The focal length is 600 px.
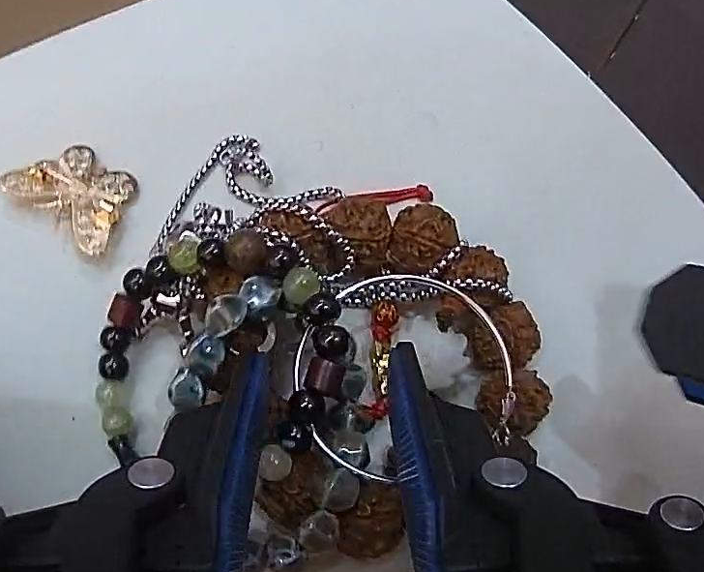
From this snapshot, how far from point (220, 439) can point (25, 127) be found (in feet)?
0.46

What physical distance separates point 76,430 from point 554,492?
0.378 feet

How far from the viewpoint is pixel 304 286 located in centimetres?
13.4

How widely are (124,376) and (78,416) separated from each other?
0.054ft

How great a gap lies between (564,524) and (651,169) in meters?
0.17

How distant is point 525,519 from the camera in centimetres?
7.1

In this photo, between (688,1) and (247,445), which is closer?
(247,445)

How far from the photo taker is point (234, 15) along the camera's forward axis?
20.2 cm

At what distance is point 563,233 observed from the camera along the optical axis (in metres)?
0.18

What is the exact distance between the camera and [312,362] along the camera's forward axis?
0.430 feet

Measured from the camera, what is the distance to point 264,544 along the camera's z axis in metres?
0.12

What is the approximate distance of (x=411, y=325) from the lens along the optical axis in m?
0.16

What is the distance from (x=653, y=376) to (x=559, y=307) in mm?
39

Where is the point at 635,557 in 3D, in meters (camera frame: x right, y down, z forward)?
(0.037, 0.037, 0.066)

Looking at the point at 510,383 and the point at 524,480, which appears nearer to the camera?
the point at 524,480

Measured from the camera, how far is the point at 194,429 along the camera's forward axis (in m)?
0.09

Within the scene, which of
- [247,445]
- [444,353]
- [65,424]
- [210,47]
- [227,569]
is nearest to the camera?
[227,569]

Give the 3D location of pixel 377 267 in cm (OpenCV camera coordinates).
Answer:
(0.6, -0.5, 15.1)

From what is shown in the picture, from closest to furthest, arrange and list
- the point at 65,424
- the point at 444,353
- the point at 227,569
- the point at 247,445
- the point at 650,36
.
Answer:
the point at 227,569
the point at 247,445
the point at 65,424
the point at 444,353
the point at 650,36

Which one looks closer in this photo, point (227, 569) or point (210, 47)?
point (227, 569)

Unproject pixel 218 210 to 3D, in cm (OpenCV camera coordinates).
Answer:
(-3.9, -2.1, 16.8)

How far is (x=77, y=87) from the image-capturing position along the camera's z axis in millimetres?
178

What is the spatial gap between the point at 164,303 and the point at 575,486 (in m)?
0.12
